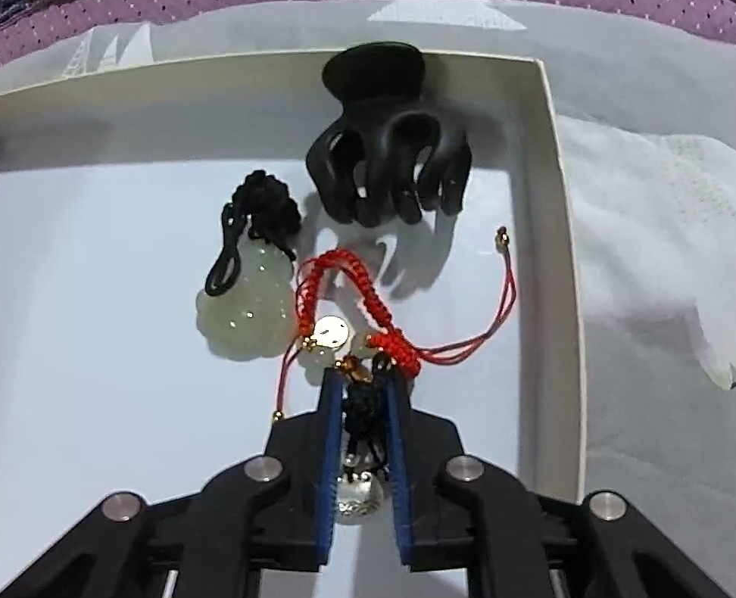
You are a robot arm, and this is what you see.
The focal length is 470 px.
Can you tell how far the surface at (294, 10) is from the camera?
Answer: approx. 193 millimeters
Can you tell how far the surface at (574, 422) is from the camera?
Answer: approx. 100 millimeters
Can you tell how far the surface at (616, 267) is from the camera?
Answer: approx. 141 millimeters
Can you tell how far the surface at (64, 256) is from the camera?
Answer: approx. 158 millimeters
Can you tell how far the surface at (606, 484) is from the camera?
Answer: approx. 121 millimeters
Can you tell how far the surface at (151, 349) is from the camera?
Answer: approx. 144 millimeters
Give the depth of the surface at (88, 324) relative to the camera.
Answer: approx. 148 millimeters
